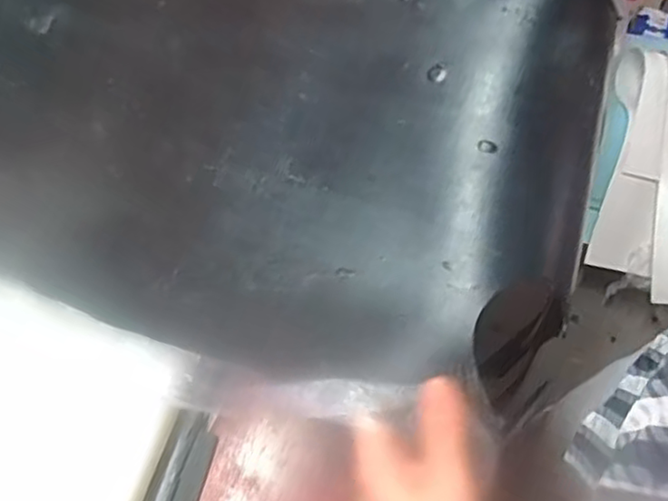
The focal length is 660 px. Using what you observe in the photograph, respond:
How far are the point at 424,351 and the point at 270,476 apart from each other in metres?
0.160

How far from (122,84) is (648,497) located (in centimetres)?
41.4

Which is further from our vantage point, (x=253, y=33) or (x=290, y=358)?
(x=253, y=33)

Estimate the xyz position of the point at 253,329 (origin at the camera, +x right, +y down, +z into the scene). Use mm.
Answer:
(-46, 47, 377)

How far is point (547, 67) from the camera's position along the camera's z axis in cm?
39.4

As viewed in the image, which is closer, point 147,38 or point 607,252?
point 147,38

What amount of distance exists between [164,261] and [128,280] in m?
0.026

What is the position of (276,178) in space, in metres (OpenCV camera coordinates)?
(-0.037, -0.045, 0.426)

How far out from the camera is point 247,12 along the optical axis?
47.2 cm

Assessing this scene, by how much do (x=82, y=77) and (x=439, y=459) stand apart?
0.364 m

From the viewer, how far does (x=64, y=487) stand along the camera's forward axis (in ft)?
1.359

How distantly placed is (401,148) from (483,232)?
0.073m

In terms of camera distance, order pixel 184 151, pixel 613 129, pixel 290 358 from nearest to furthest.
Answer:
pixel 290 358
pixel 184 151
pixel 613 129

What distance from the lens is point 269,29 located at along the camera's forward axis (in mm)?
462

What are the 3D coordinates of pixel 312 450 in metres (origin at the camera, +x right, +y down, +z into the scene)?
(-0.015, 0.138, 0.439)

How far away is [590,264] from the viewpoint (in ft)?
4.216

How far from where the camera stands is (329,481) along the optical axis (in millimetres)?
433

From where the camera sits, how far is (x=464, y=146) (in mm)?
390

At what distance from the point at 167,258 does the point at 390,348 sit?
0.514ft

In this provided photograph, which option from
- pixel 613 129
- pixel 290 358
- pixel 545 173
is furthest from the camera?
pixel 613 129

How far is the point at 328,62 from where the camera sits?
17.29 inches

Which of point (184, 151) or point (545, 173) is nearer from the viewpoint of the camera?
point (545, 173)

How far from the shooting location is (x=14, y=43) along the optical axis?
0.502m
